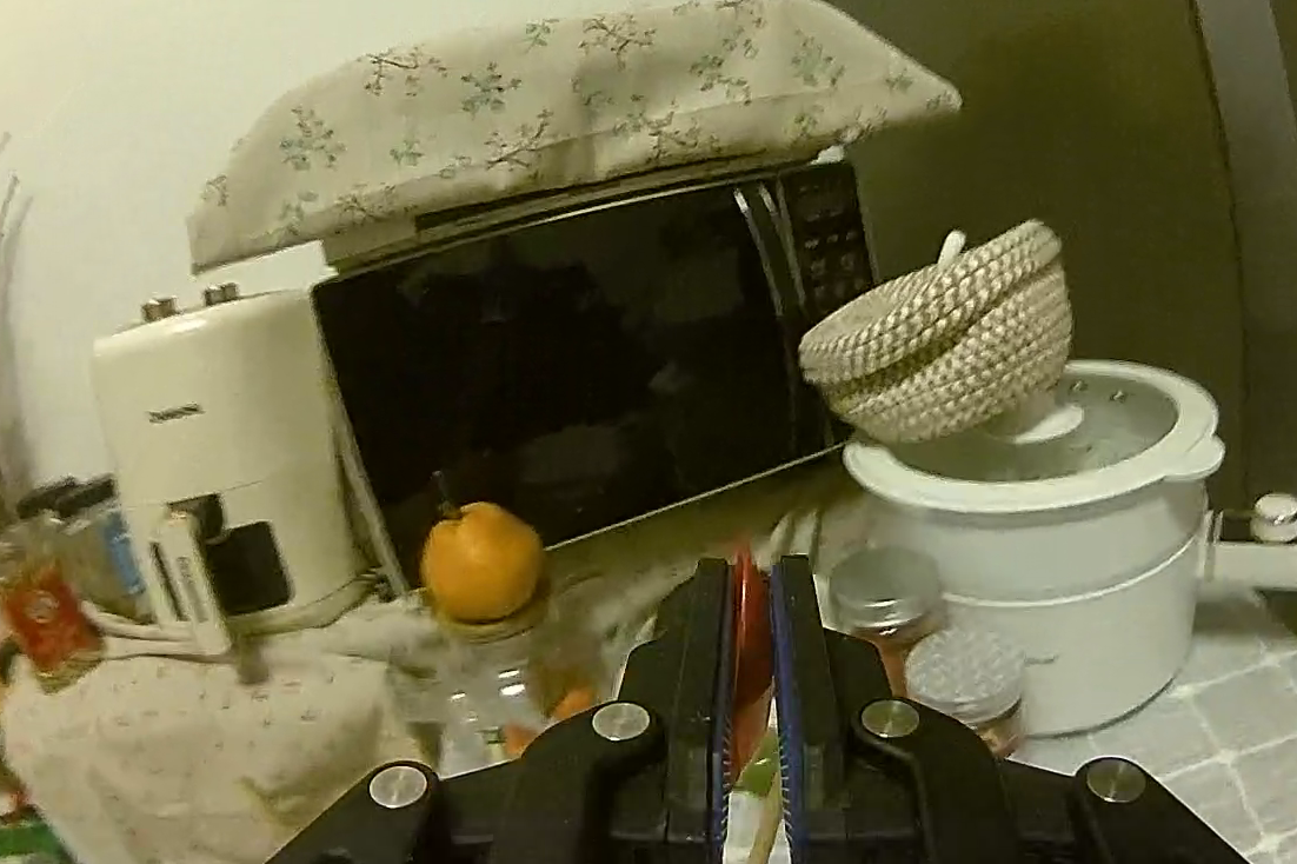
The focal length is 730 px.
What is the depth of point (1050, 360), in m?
0.384
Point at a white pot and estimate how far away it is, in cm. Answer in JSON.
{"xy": [1070, 509], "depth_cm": 32.3}
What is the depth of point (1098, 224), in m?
0.587
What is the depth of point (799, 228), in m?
0.574
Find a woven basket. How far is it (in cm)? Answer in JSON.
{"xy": [939, 333], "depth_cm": 37.0}
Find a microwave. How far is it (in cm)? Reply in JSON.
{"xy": [577, 369], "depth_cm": 52.1}
